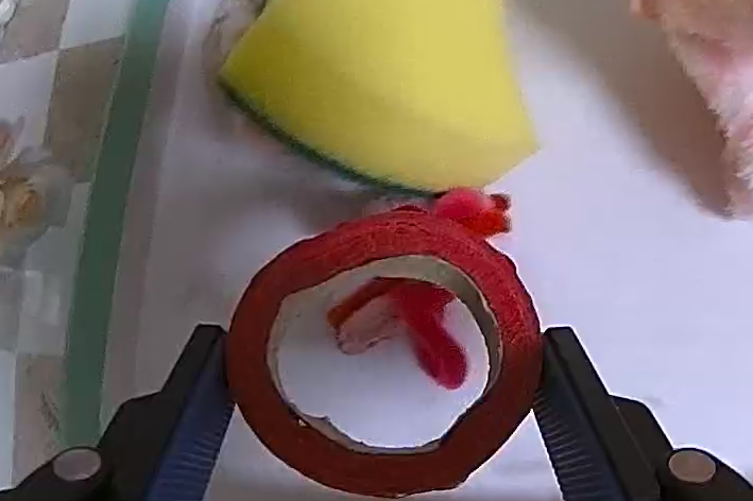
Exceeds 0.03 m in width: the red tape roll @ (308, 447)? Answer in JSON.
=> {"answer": true}
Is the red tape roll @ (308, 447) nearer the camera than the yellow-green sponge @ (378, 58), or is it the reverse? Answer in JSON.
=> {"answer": "red tape roll"}
